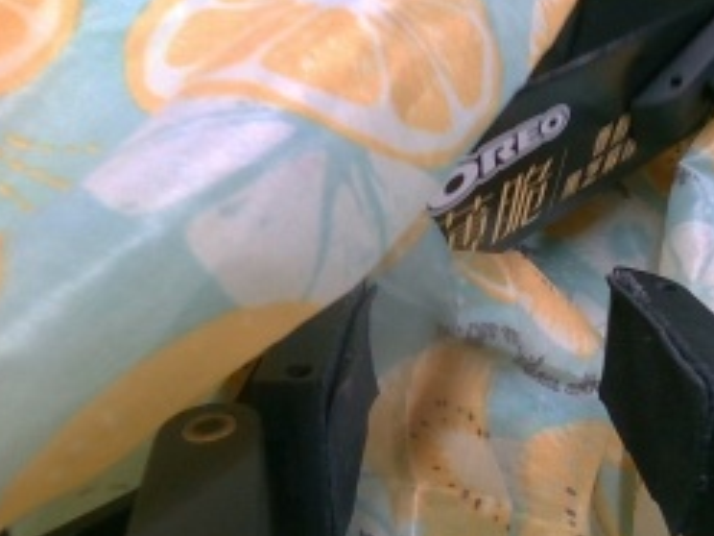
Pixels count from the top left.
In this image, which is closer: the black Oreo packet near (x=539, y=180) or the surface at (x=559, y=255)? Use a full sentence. The nearer to the camera, of the black Oreo packet near (x=539, y=180) and the surface at (x=559, y=255), is the black Oreo packet near (x=539, y=180).
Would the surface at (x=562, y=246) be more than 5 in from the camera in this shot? Yes
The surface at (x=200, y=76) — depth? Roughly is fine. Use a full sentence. As far as I can tell, the surface at (x=200, y=76) is 3 in from the camera.
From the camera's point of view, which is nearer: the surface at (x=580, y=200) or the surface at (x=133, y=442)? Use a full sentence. Measured from the camera, the closer of the surface at (x=580, y=200) and the surface at (x=133, y=442) is the surface at (x=133, y=442).
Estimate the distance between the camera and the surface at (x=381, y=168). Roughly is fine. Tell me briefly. The surface at (x=381, y=168) is at a depth of 3 in.
